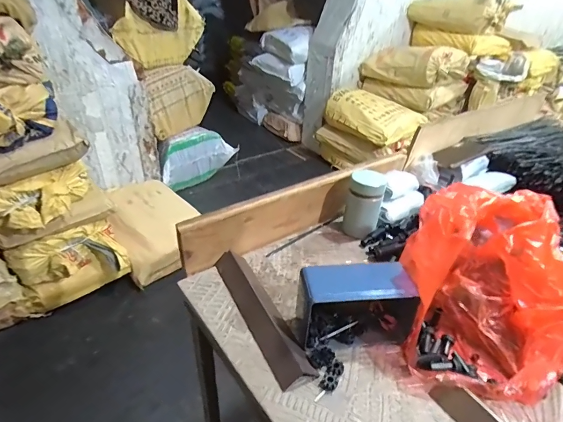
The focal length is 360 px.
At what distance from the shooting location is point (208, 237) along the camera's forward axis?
1.824ft

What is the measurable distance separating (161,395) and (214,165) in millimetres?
1667

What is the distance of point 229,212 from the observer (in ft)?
1.872

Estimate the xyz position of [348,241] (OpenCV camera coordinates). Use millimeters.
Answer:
(128, 58, 694)

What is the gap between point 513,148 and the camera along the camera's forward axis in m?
0.951

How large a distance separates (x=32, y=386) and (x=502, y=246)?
1587 millimetres

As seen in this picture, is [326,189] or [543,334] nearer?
[543,334]

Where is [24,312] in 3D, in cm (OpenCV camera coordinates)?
(-108.9, 42.9, 155.7)

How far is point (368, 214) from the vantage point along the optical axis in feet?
2.237

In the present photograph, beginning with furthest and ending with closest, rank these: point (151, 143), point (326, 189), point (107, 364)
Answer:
1. point (151, 143)
2. point (107, 364)
3. point (326, 189)

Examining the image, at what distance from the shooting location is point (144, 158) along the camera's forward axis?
2.240m

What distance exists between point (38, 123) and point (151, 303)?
88.7cm

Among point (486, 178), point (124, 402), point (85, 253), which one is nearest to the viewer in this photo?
point (486, 178)

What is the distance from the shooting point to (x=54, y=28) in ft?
5.148

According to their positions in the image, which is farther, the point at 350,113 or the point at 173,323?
the point at 350,113

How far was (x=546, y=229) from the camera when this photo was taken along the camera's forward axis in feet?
1.503

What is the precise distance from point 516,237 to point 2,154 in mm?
1538

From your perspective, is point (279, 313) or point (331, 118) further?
point (331, 118)

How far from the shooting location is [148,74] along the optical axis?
6.840 feet

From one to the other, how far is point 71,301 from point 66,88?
0.984 meters

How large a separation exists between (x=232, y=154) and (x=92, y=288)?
4.315ft

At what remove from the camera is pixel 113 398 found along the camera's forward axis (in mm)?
1263

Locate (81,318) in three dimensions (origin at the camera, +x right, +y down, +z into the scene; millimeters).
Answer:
(-898, 485, 1649)
